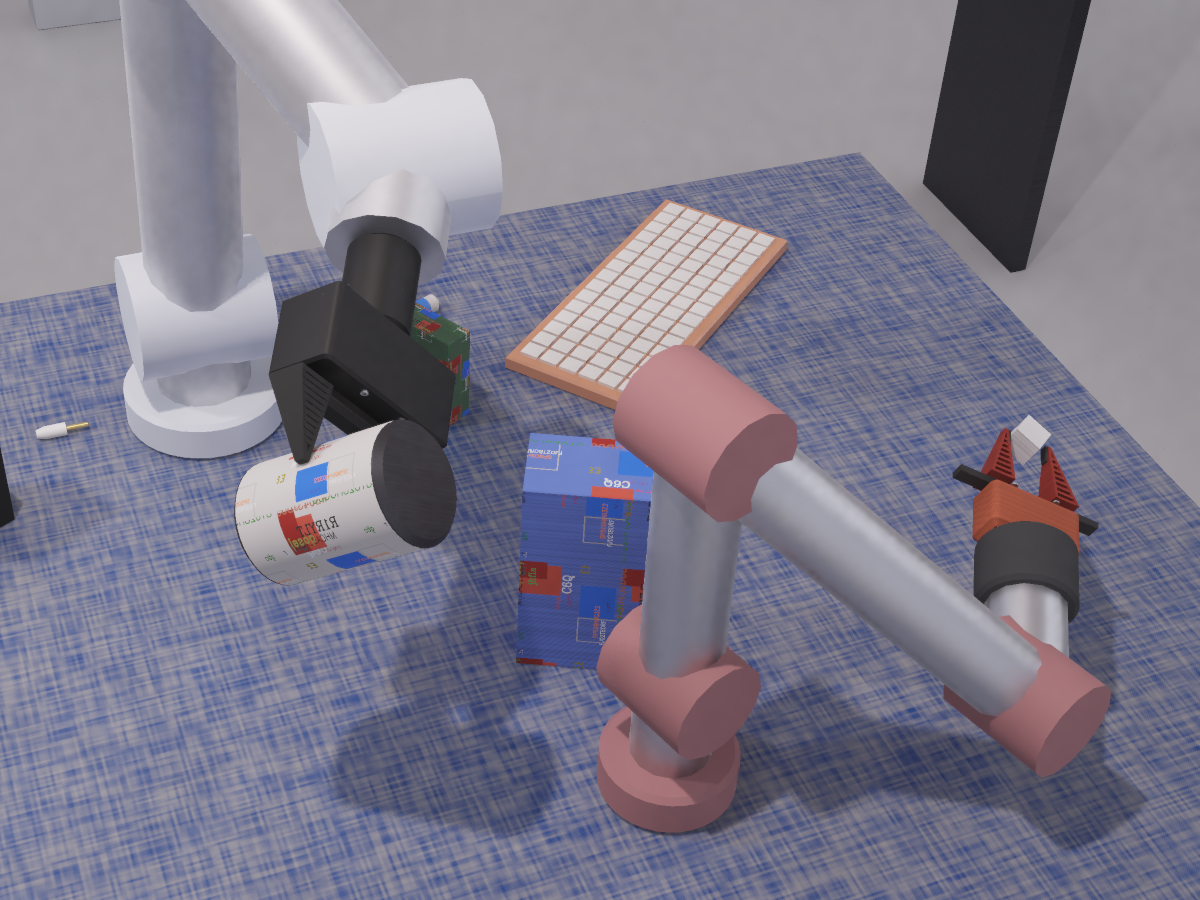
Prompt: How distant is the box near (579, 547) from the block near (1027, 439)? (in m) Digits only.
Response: 0.34

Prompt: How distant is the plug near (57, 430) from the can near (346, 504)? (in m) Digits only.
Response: 0.56

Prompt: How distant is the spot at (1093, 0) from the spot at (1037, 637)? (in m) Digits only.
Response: 3.47

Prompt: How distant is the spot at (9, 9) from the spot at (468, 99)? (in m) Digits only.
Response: 3.18

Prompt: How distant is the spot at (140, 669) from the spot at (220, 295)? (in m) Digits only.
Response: 0.29

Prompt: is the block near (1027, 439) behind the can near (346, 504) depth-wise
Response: Yes

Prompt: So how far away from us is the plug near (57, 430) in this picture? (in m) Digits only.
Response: 1.49

